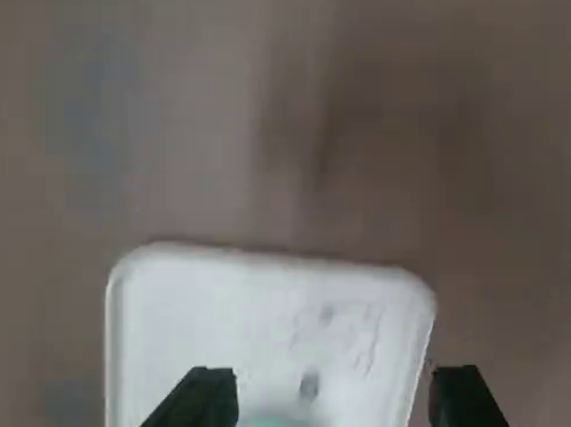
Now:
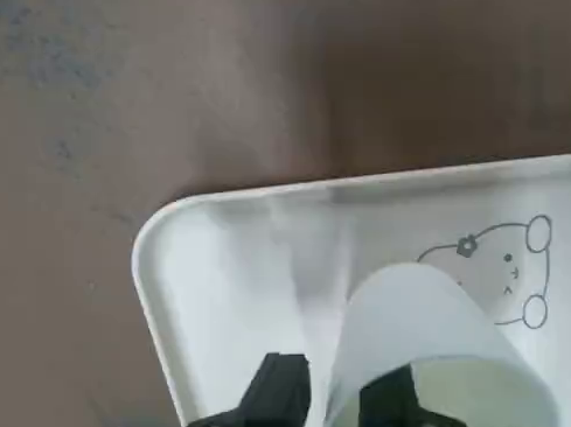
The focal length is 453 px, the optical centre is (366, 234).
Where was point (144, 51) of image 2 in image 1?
[156, 147]
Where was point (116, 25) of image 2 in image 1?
[143, 128]
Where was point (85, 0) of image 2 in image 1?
[129, 110]
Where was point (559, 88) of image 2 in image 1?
[400, 226]
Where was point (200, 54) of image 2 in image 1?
[191, 157]
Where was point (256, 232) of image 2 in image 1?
[196, 269]
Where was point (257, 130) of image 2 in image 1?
[214, 208]
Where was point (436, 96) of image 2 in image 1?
[328, 214]
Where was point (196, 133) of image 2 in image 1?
[174, 200]
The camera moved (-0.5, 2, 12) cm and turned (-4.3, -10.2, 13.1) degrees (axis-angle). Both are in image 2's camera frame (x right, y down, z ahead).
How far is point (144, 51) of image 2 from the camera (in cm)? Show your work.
In image 1: (156, 147)
Lens distortion: small
Without the rotation = (156, 147) rotated by (4.3, 10.2, -13.1) degrees = (228, 157)
Disparity in y = 157 − 51 = 106 px
Pixels from centre = 157 − 234 = -77 px
Depth = (focal length × move down − pixels from centre × move ahead) ÷ disparity = (453 × 2 − (-77) × 12) ÷ 106 = (906 − (-924)) ÷ 106 = 1830 ÷ 106 = 17.3 cm
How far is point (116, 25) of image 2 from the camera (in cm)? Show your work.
In image 1: (143, 128)
Lens distortion: small
Without the rotation = (143, 128) rotated by (4.3, 10.2, -13.1) degrees = (212, 143)
Disparity in y = 143 − 25 = 118 px
Pixels from centre = 143 − 234 = -91 px
Depth = (focal length × move down − pixels from centre × move ahead) ÷ disparity = (453 × 2 − (-91) × 12) ÷ 118 = (906 − (-1092)) ÷ 118 = 1998 ÷ 118 = 16.9 cm
